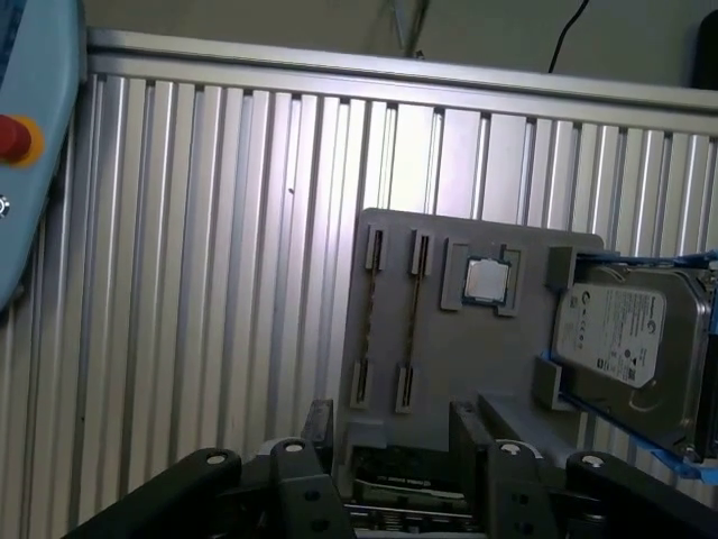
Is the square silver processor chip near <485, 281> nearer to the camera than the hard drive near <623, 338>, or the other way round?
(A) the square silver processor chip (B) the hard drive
B
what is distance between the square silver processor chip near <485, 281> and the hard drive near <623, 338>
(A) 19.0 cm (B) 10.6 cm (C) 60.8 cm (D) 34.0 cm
B
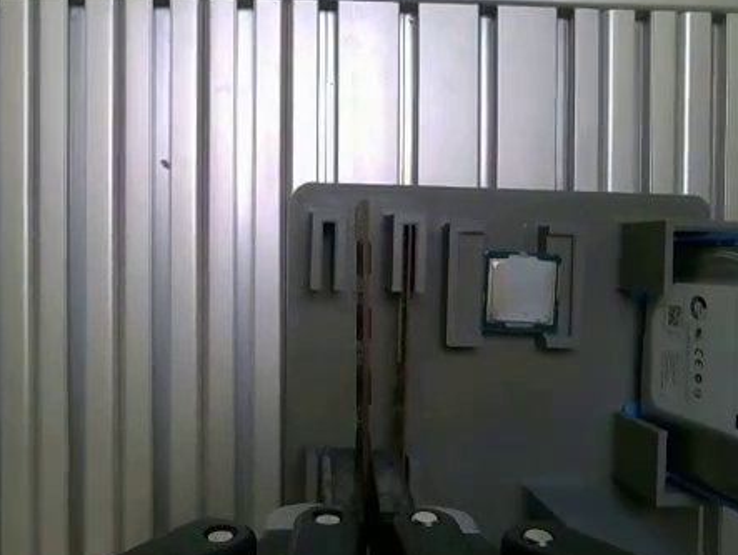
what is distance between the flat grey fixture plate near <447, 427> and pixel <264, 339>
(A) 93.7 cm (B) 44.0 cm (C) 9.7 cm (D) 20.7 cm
C
